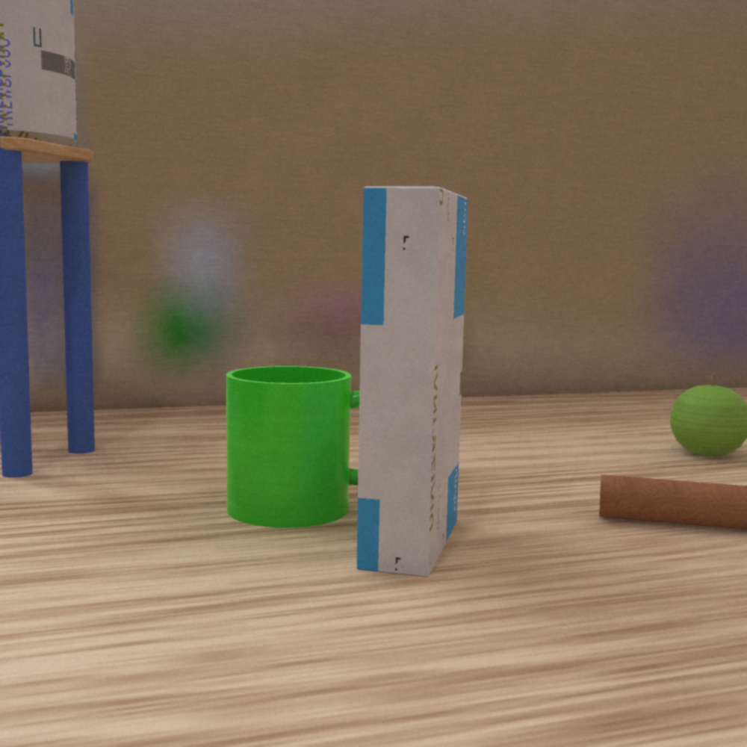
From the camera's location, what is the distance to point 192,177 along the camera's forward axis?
0.84 m

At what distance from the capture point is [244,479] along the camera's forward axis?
1.660ft

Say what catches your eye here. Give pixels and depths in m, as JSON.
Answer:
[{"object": "mug", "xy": [288, 445], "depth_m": 0.496}]

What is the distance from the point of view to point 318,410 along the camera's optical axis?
1.635 ft

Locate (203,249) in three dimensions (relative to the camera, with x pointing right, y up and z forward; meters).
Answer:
(-0.162, 0.118, 0.850)

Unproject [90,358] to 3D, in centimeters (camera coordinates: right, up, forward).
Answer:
(-21.0, 1.1, 66.4)

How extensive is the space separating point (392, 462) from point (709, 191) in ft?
2.41

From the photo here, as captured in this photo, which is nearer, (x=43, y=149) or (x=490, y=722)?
(x=490, y=722)

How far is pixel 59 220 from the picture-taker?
2.649 ft

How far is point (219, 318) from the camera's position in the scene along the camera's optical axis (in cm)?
86.4

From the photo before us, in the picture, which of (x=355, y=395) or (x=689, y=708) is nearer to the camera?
(x=689, y=708)

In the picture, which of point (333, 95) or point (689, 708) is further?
point (333, 95)

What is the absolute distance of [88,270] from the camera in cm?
65.4

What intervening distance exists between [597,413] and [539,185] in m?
0.25

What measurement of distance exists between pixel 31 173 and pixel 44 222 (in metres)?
0.04

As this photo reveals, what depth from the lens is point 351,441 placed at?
2.392 feet

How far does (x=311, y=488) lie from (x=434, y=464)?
9.9 cm

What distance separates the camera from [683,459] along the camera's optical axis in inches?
27.16
